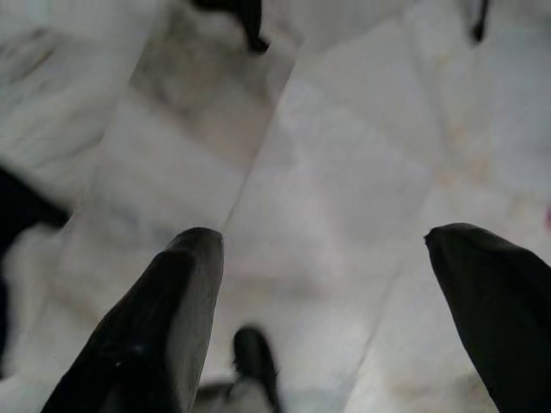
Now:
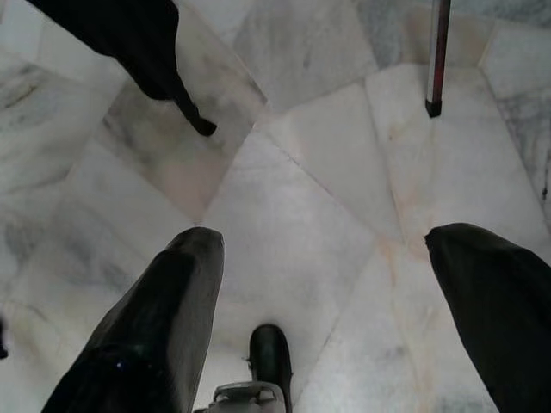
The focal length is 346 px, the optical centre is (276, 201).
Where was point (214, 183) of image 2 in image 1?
[259, 132]
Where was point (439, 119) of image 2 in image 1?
[485, 43]
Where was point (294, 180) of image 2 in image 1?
[341, 120]
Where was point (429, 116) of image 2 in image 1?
[473, 41]
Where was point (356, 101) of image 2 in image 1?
[397, 33]
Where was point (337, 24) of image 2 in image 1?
out of view
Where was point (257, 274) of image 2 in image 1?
[315, 218]
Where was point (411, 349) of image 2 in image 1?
hidden
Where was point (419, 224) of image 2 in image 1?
[474, 152]
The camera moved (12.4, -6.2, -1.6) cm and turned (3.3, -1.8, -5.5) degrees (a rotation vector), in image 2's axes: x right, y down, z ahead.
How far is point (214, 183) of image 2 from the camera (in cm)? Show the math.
In image 1: (259, 132)
Lens distortion: small
Without the rotation = (259, 132) rotated by (-3.3, 1.8, 5.5) degrees = (276, 152)
Shift in x = 276 - 214 = 62 px
Pixels from centre = 276 - 276 = 0 px
Depth = (focal length · move right - pixels from centre · move ahead) / shift = (346 · 12.4 - 0 · (-1.6)) / 62 = (4290.4 - 0) / 62 = 4290.4 / 62 = 69.2 cm
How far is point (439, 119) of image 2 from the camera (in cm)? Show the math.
In image 1: (485, 43)
Lens distortion: small
Without the rotation = (485, 43) rotated by (-3.3, 1.8, 5.5) degrees = (508, 85)
Shift in x = 508 - 439 = 69 px
Pixels from centre = 508 - 276 = 232 px
Depth = (focal length · move right - pixels from centre · move ahead) / shift = (346 · 12.4 - 232 · (-1.6)) / 69 = (4290.4 - (-371.2)) / 69 = 4661.6 / 69 = 67.6 cm
